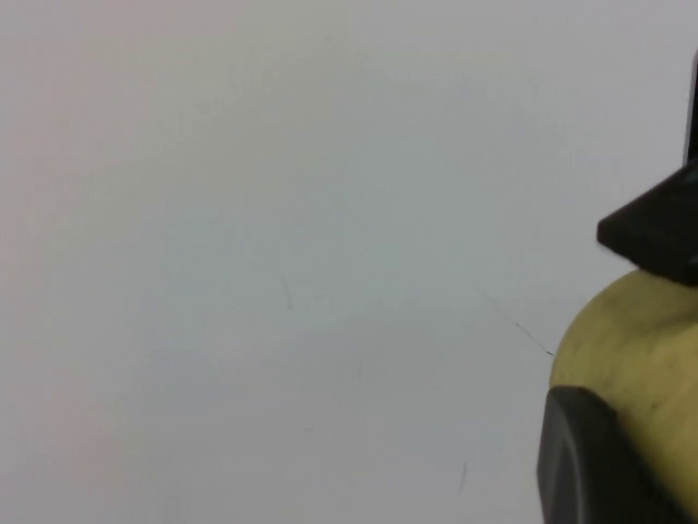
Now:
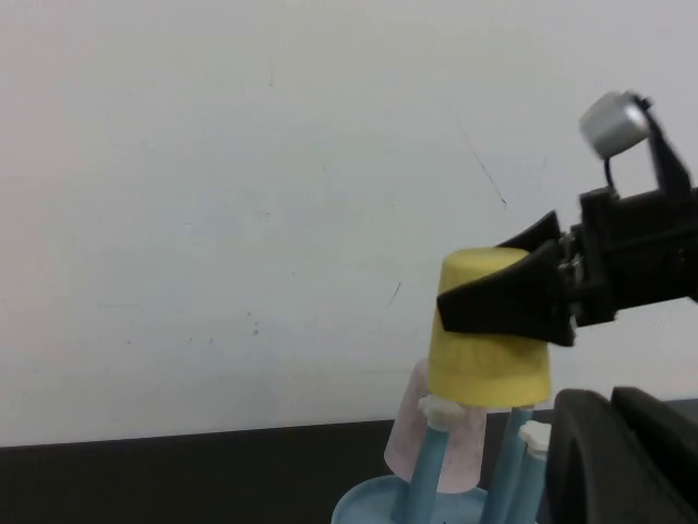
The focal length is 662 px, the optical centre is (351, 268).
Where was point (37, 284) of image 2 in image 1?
out of view
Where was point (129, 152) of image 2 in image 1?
[160, 419]
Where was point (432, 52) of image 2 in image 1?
[430, 241]
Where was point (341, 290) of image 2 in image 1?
[402, 496]
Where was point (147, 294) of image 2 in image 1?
out of view
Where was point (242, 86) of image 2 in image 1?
[256, 325]
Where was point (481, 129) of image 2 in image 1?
[499, 296]
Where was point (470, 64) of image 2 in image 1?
[470, 241]
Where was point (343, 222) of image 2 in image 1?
[385, 425]
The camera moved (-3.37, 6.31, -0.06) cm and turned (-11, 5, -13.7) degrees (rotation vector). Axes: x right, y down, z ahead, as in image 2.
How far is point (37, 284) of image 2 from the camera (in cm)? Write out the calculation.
In image 1: out of view, so can't triangulate
Depth by eye: about 50.4 cm
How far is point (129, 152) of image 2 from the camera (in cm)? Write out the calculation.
In image 1: (160, 419)
Lens distortion: small
Corrected for the turn = (160, 419) rotated by (11, -5, 13.7) degrees = (84, 236)
Parallax in y = 236 - 152 = 84 px
Pixels from centre = 236 - 268 = -32 px
Depth = (focal length * move down - pixels from centre * move ahead) / parallax = (662 * 6.31 - (-32) * (-0.06)) / 84 = (4177.22 - 1.92) / 84 = 4175.3 / 84 = 49.7 cm
